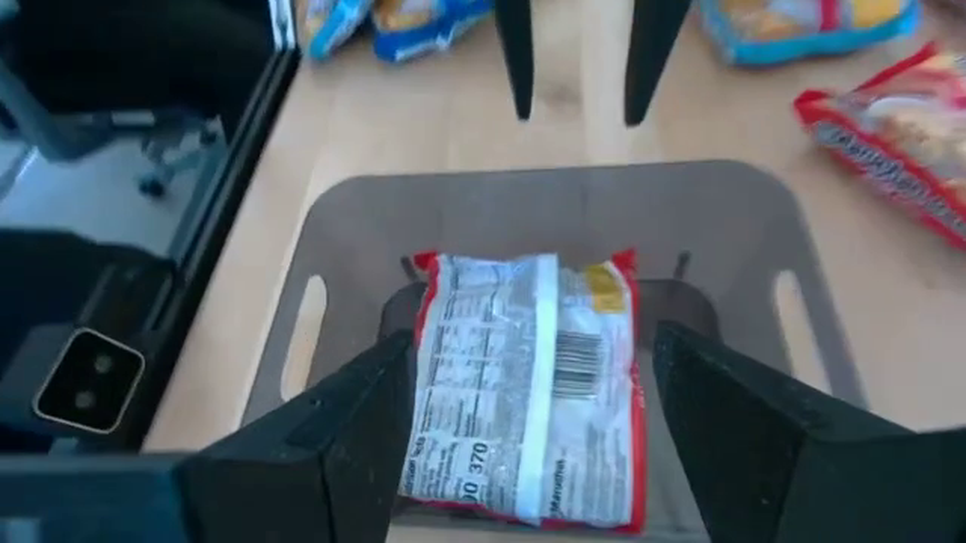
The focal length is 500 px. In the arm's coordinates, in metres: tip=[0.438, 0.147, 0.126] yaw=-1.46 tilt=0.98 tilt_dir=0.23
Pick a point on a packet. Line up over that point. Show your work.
Packet: pixel (524, 453)
Where the gripper would land: (555, 465)
Gap right in the image ~ -0.011 m
Gap up in the image ~ 0.004 m
Image right, in the arm's axes = (cos(yaw), sin(yaw)) = (cos(-1.46), sin(-1.46)) = (0.111, -0.994)
Image up, in the arm's axes = (-sin(yaw), cos(yaw)) = (0.994, 0.111)
Move = gap right * image right + gap up * image up = -0.011 * (0.111, -0.994) + 0.004 * (0.994, 0.111) = (0.003, 0.011) m
Goal = tip + move = (0.438, 0.147) + (0.003, 0.011) = (0.441, 0.158) m
Distance to move = sqrt(0.003**2 + 0.011**2) = 0.011 m
Lined up already (within 0.02 m)? 0.011 < 0.02, so yes
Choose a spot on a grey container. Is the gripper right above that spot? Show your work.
Grey container: pixel (705, 216)
Where the gripper would land: (555, 465)
Gap right in the image ~ 0.077 m
Gap up in the image ~ 0.103 m
Image right, in the arm's axes = (cos(yaw), sin(yaw)) = (cos(-1.46), sin(-1.46)) = (0.111, -0.994)
Image up, in the arm's axes = (-sin(yaw), cos(yaw)) = (0.994, 0.111)
Move = gap right * image right + gap up * image up = 0.077 * (0.111, -0.994) + 0.103 * (0.994, 0.111) = (0.111, -0.065) m
Goal = tip + move = (0.438, 0.147) + (0.111, -0.065) = (0.549, 0.082) m
Distance to move = sqrt(0.111**2 + (-0.065)**2) = 0.129 m
Lined up (within 0.02 m)? 0.129 >= 0.02, so no
